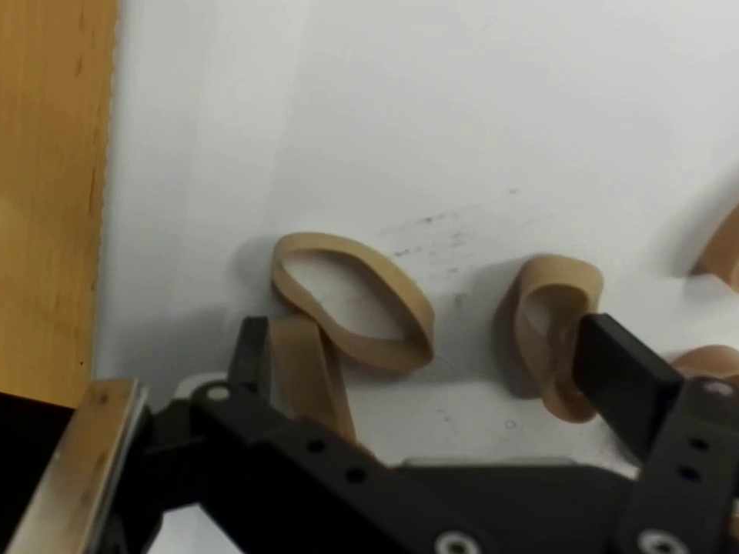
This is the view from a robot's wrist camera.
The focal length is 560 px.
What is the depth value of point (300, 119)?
13.9 centimetres
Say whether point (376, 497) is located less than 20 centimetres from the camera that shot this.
yes
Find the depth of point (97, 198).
31.0 centimetres
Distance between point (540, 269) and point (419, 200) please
3.8 centimetres
